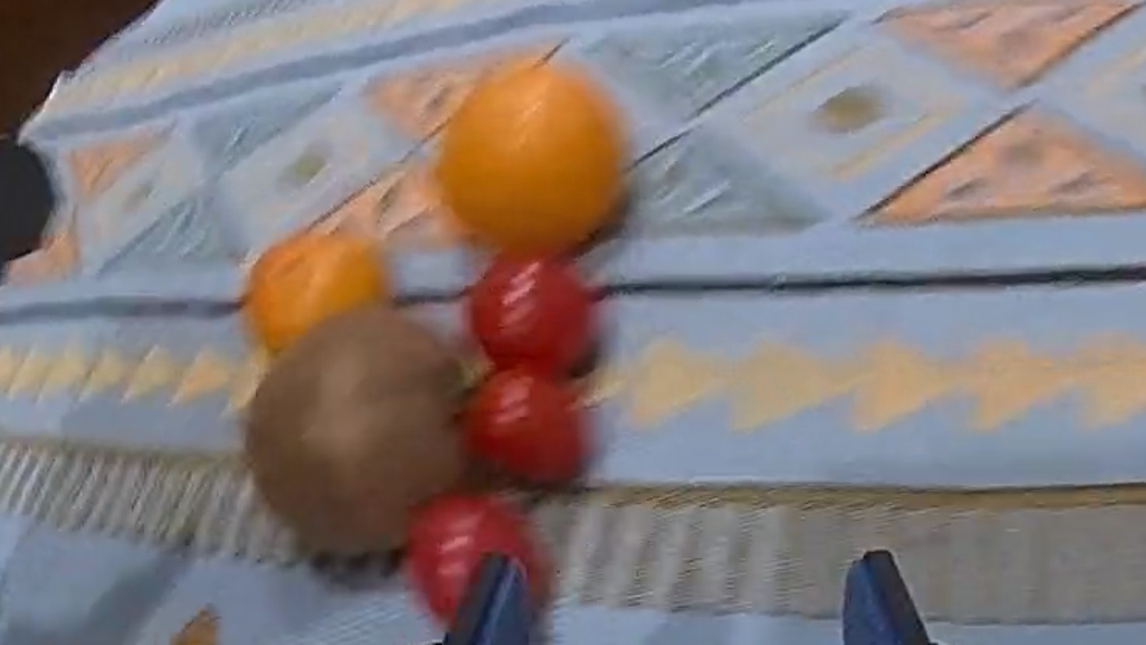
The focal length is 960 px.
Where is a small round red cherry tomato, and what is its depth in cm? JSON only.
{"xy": [526, 419], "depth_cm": 21.1}
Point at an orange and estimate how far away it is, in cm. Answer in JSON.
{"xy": [535, 140], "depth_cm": 24.6}
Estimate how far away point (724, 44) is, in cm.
31.1
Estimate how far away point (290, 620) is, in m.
0.220
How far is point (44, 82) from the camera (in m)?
1.187
